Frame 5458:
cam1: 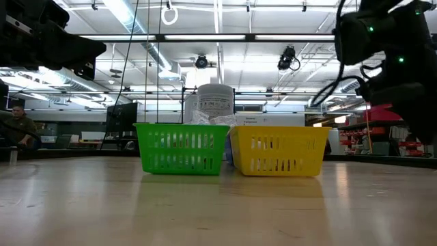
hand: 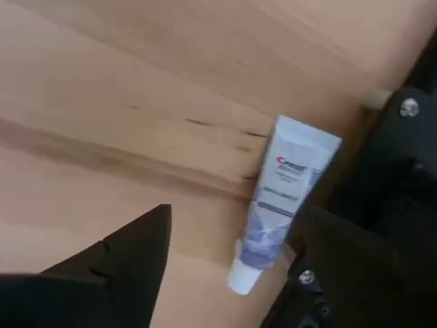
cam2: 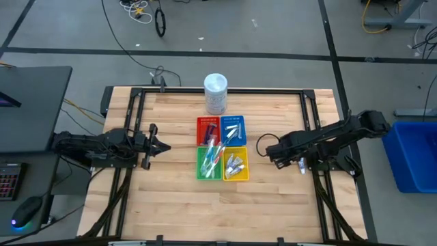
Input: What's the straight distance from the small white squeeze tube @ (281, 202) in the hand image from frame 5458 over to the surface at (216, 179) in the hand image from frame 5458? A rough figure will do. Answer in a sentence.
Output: Taking depth into account, the small white squeeze tube @ (281, 202) in the hand image from frame 5458 and the surface at (216, 179) in the hand image from frame 5458 are 4 centimetres apart.
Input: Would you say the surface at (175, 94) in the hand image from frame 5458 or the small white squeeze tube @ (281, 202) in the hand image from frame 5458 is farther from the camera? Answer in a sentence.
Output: Between the surface at (175, 94) in the hand image from frame 5458 and the small white squeeze tube @ (281, 202) in the hand image from frame 5458, the one lying at greater depth is the small white squeeze tube @ (281, 202) in the hand image from frame 5458.
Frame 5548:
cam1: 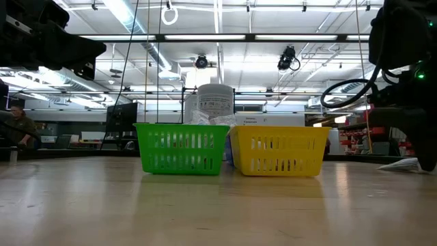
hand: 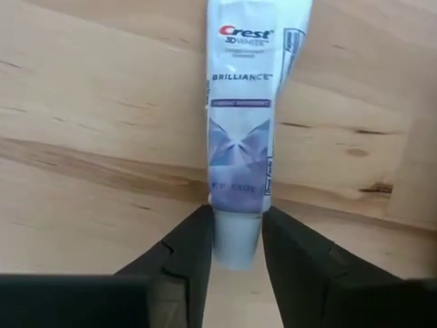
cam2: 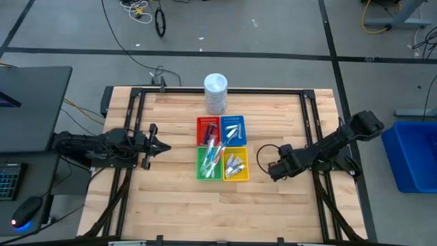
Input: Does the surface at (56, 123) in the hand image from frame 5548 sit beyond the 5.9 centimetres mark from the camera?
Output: yes
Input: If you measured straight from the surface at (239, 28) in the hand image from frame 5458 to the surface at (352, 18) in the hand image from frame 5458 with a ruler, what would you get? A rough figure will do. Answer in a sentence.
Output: The 3D distance between the surface at (239, 28) in the hand image from frame 5458 and the surface at (352, 18) in the hand image from frame 5458 comes to 6 centimetres.
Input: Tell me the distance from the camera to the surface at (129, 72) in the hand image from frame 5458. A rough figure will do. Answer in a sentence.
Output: The z-distance from the camera to the surface at (129, 72) in the hand image from frame 5458 is 13 centimetres.
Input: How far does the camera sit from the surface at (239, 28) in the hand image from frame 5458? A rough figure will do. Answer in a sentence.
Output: The surface at (239, 28) in the hand image from frame 5458 is at a depth of 14 centimetres.
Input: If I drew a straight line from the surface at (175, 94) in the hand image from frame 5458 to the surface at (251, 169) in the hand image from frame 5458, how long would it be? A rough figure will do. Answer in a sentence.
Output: The direct distance between the surface at (175, 94) in the hand image from frame 5458 and the surface at (251, 169) in the hand image from frame 5458 works out to 6 centimetres.
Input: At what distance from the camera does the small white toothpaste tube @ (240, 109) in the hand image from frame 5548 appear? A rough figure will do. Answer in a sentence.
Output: The image puts the small white toothpaste tube @ (240, 109) in the hand image from frame 5548 at a depth of 10 centimetres.
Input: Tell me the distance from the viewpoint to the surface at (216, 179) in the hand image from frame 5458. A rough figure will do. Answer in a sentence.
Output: From the lens, the surface at (216, 179) in the hand image from frame 5458 is about 16 centimetres away.
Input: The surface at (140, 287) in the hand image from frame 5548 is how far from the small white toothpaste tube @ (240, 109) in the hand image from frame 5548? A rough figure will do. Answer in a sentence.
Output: The straight-line distance between the small white toothpaste tube @ (240, 109) in the hand image from frame 5548 and the surface at (140, 287) in the hand image from frame 5548 is 7 centimetres.
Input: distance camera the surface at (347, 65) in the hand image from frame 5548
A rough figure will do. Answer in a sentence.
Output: Seen from the camera, the surface at (347, 65) in the hand image from frame 5548 lies at a depth of 12 centimetres.
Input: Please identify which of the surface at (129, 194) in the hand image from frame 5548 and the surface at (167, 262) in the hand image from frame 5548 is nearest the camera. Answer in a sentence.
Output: Measured from the camera, the closer of the surface at (129, 194) in the hand image from frame 5548 and the surface at (167, 262) in the hand image from frame 5548 is the surface at (167, 262) in the hand image from frame 5548.
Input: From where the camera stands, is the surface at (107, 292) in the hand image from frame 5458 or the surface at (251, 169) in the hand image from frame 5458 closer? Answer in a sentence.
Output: The nearer to the camera, of the surface at (107, 292) in the hand image from frame 5458 and the surface at (251, 169) in the hand image from frame 5458, is the surface at (107, 292) in the hand image from frame 5458.
